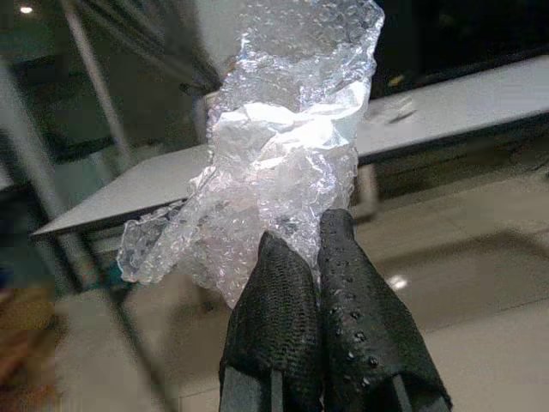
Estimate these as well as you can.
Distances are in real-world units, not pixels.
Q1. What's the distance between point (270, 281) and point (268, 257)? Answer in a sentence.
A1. The direct distance between point (270, 281) and point (268, 257) works out to 0.8cm.

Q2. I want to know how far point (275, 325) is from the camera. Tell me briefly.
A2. Point (275, 325) appears at a camera distance of 6.0cm.

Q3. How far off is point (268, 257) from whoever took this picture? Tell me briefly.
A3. Measured from the camera, point (268, 257) is 7.4cm away.

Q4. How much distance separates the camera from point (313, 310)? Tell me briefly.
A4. Looking through the camera, point (313, 310) is about 6.4cm away.

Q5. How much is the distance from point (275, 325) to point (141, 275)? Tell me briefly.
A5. Point (275, 325) and point (141, 275) sit about 8.2cm from each other.

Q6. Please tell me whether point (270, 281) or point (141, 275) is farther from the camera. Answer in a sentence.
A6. Between point (270, 281) and point (141, 275), the object deeper in the scene is point (141, 275).

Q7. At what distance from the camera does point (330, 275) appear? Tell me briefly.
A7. Point (330, 275) appears at a camera distance of 6.8cm.

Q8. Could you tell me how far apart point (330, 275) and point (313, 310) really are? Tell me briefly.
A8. Measured in 3D, the distance from point (330, 275) to point (313, 310) is 0.8cm.

